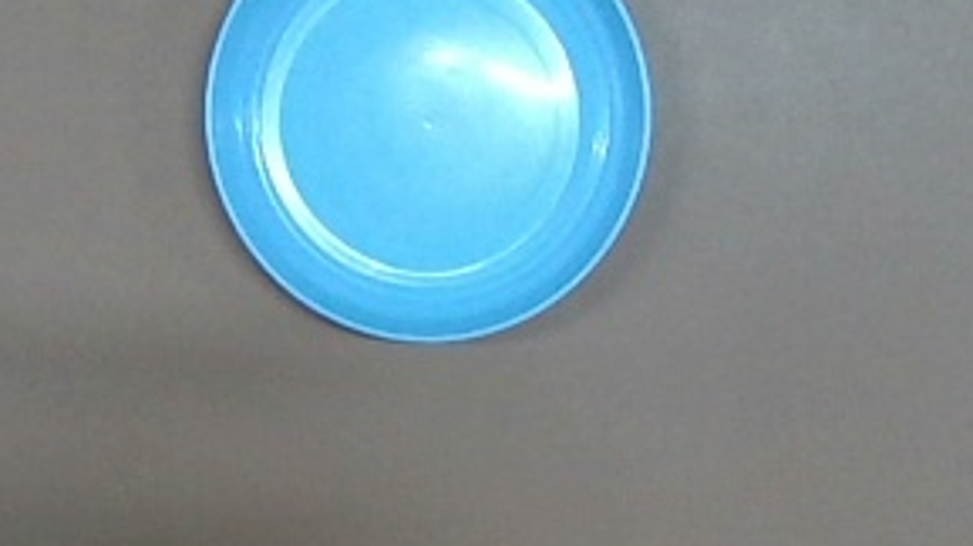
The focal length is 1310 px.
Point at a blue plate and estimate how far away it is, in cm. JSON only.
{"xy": [425, 99], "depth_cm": 59.3}
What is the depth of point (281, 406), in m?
0.624
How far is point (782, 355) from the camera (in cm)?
61.7
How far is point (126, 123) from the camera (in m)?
0.600
